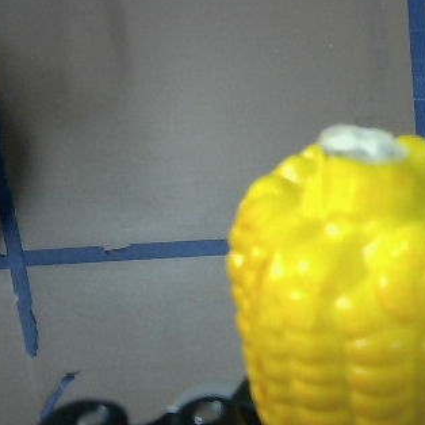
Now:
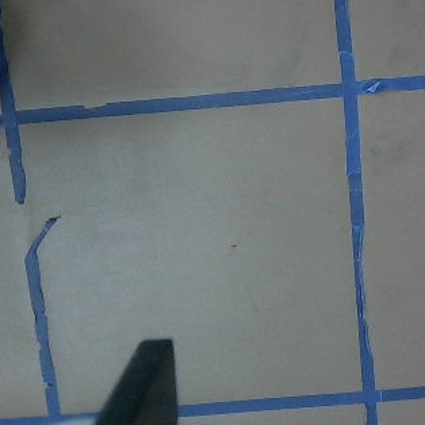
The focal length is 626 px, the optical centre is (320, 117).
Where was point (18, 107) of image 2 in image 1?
[25, 247]
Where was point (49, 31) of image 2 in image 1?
[58, 159]
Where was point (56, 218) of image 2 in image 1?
[74, 374]
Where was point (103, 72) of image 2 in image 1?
[125, 208]
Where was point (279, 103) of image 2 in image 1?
hidden
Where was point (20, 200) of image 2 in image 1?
[33, 352]
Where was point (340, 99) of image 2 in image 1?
hidden
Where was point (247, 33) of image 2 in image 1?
hidden
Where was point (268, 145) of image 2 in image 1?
hidden
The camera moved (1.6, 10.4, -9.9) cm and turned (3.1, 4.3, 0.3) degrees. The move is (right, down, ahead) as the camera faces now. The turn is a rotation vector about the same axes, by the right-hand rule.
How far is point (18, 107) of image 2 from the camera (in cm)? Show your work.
Match in image 1: (25, 247)
Lens distortion: small
Without the rotation = (25, 247) rotated by (-3.1, -4.3, -0.3) degrees = (-38, 291)
Disparity in y = 291 - 107 = 184 px
Pixels from centre = 291 - 117 = 174 px
Depth = (focal length * move down - pixels from centre * move ahead) / disparity = (626 * 10.4 - 174 * (-9.9)) / 184 = (6510.4 - (-1722.6)) / 184 = 8233 / 184 = 44.7 cm
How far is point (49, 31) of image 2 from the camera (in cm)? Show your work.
Match in image 1: (58, 159)
Lens distortion: small
Without the rotation = (58, 159) rotated by (-3.1, -4.3, -0.3) degrees = (0, 197)
Disparity in y = 197 - 31 = 166 px
Pixels from centre = 197 - 117 = 80 px
Depth = (focal length * move down - pixels from centre * move ahead) / disparity = (626 * 10.4 - 80 * (-9.9)) / 166 = (6510.4 - (-792)) / 166 = 7302.4 / 166 = 44.0 cm
